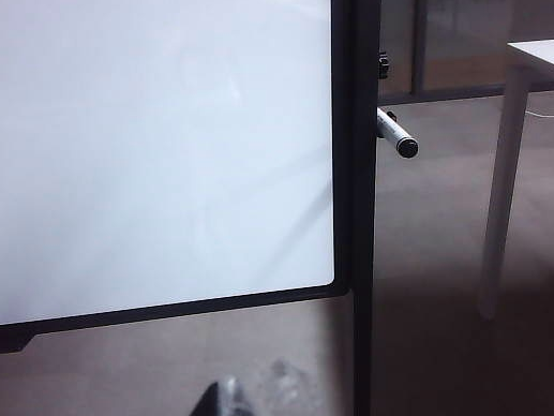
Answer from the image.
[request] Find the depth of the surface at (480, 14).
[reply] About 281.0 cm.
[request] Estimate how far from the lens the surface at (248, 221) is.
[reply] About 46.7 cm.
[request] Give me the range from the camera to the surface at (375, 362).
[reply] About 131.9 cm.
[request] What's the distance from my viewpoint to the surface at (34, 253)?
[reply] About 45.5 cm.
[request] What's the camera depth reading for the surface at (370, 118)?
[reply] About 41.6 cm.
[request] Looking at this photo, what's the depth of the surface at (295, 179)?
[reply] About 45.3 cm.
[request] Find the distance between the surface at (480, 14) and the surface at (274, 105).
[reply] About 285.3 cm.
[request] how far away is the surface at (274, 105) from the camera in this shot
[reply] About 41.9 cm.
